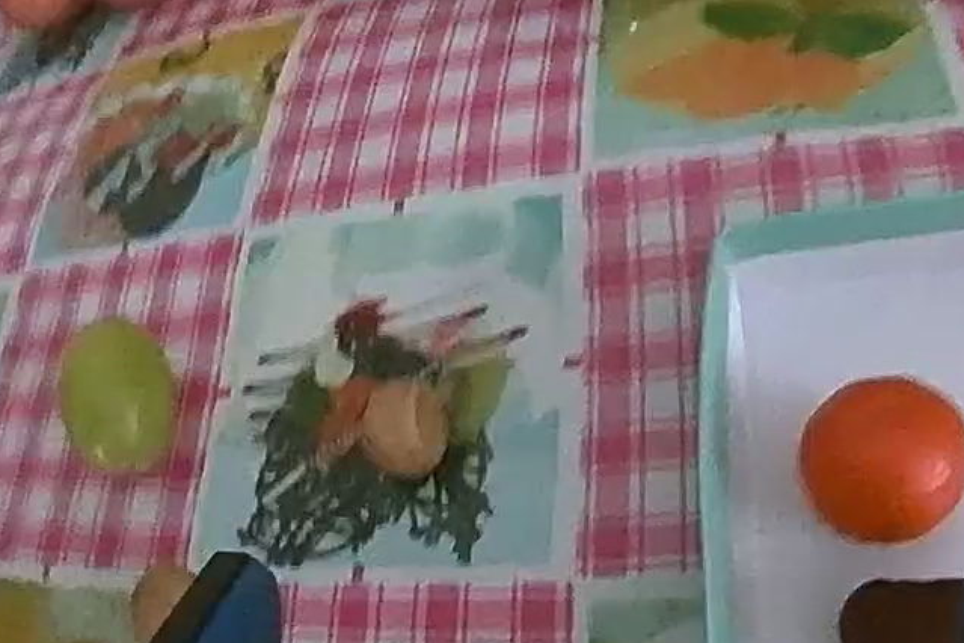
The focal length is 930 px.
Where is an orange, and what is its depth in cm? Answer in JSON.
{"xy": [889, 443], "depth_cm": 19.1}
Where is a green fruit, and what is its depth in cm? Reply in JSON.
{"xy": [109, 373], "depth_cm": 25.6}
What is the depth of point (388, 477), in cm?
25.2
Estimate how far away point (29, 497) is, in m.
0.28
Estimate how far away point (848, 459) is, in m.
0.19
